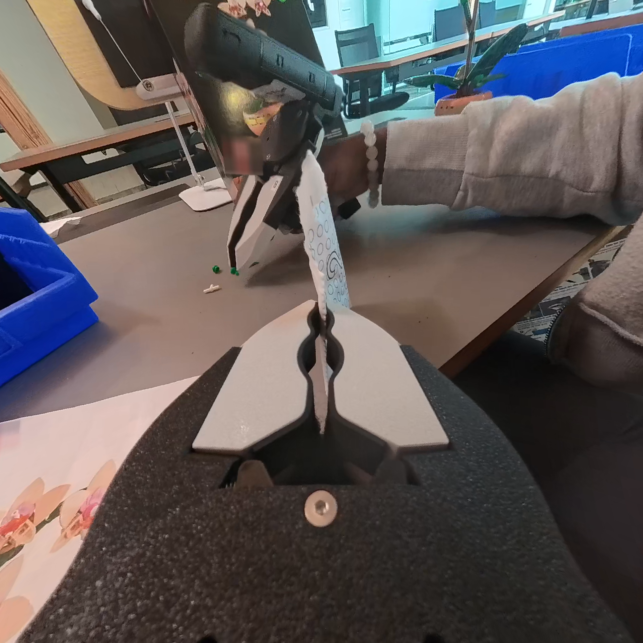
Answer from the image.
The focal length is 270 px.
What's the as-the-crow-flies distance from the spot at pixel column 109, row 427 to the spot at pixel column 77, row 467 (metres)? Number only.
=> 0.024
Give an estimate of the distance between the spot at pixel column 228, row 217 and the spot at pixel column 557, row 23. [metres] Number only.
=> 4.591
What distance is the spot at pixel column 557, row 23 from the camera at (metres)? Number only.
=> 2.804
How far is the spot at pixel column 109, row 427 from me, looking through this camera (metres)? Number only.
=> 0.171
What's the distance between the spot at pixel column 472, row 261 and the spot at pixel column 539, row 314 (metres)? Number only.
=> 0.674
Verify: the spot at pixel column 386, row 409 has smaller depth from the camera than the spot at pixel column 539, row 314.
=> yep
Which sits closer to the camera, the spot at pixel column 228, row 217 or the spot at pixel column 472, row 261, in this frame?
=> spot at pixel column 472, row 261
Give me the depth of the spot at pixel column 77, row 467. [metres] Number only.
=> 0.155
